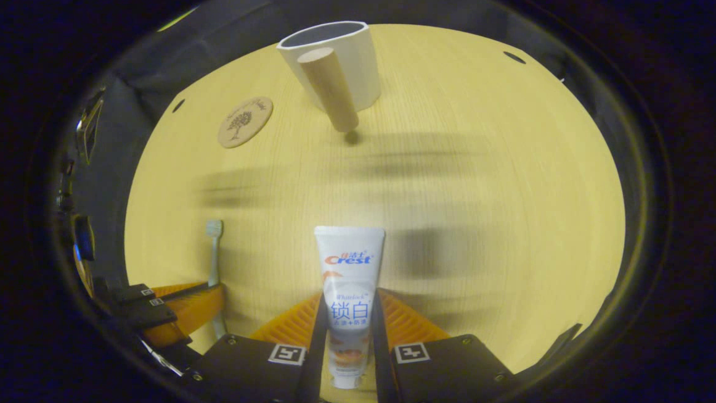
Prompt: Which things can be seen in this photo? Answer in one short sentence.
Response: There is a tube of Crest toothpaste, a pale toothbrush, a white cup with a wooden handle, a round coaster with a tree design, and parts of grippers.

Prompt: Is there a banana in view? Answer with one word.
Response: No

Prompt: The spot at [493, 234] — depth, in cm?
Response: Around 12.9 cm.

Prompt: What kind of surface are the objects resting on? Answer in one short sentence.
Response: They are on a light wood-grain tabletop.

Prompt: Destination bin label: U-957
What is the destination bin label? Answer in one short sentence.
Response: The destination bin label is U-957.

